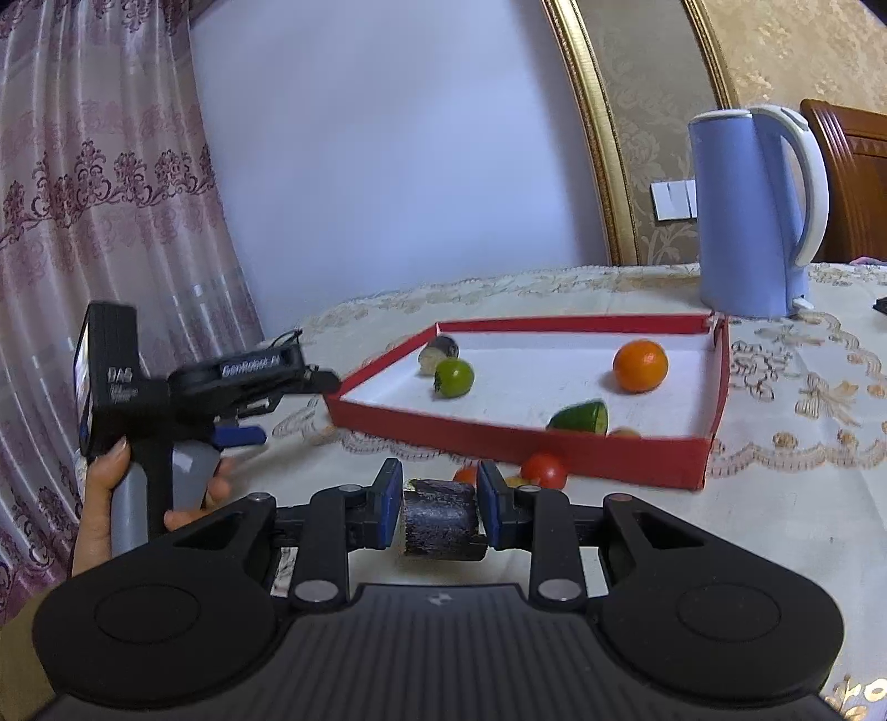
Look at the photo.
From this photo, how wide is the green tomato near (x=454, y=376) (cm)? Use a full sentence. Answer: The real width of the green tomato near (x=454, y=376) is roughly 3.5 centimetres.
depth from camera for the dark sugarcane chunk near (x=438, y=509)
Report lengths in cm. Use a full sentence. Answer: From the lens, the dark sugarcane chunk near (x=438, y=509) is about 12.6 centimetres away.
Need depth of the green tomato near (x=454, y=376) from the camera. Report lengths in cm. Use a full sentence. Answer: The green tomato near (x=454, y=376) is at a depth of 35.5 centimetres.
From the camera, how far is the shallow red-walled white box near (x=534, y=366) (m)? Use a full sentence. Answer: The shallow red-walled white box near (x=534, y=366) sits 0.385 metres from the camera.
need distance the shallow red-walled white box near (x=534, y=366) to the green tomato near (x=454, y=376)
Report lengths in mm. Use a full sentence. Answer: Going straight from the shallow red-walled white box near (x=534, y=366) to the green tomato near (x=454, y=376) covers 83 millimetres.
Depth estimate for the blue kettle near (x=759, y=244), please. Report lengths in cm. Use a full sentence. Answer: From the lens, the blue kettle near (x=759, y=244) is about 32.5 centimetres away.
